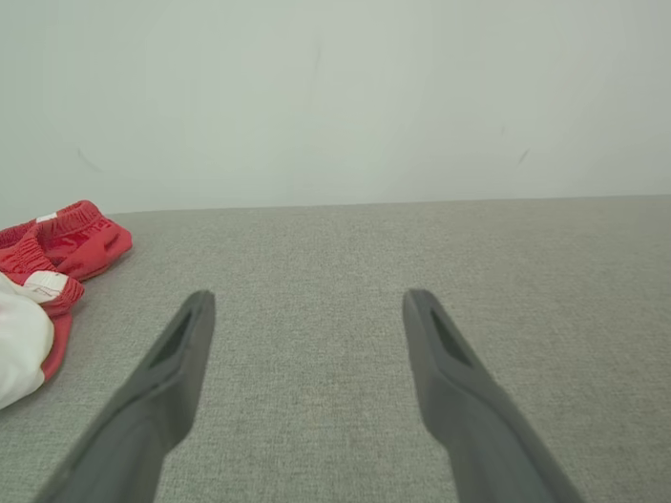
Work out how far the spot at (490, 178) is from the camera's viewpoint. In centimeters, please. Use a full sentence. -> The range from the camera to the spot at (490, 178) is 64.0 cm.
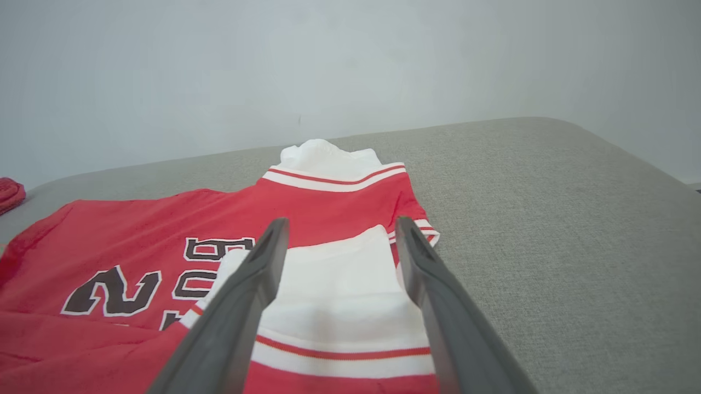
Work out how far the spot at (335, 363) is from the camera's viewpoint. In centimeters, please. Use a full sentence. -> The range from the camera to the spot at (335, 363) is 14.5 cm.
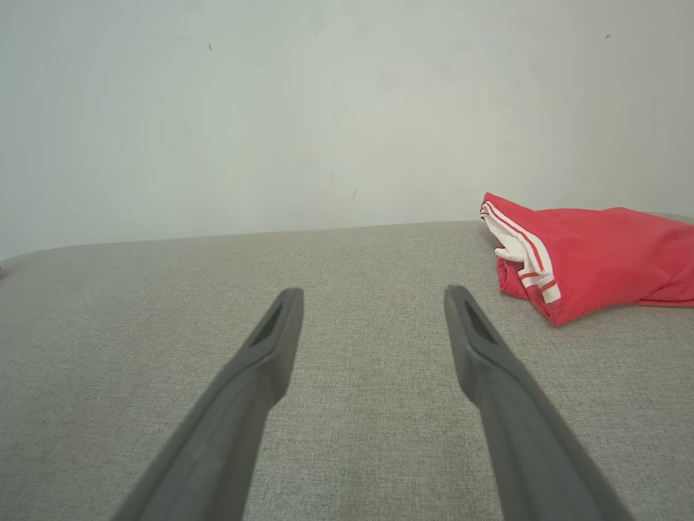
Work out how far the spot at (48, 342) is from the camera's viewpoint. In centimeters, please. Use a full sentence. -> The range from the camera to the spot at (48, 342) is 32.2 cm.
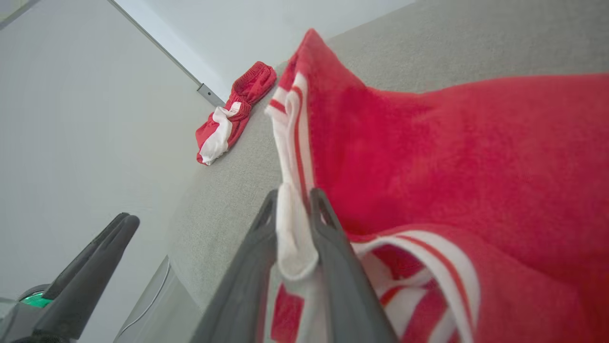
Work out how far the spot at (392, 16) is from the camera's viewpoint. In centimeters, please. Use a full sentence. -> The range from the camera to the spot at (392, 16) is 28.7 cm.
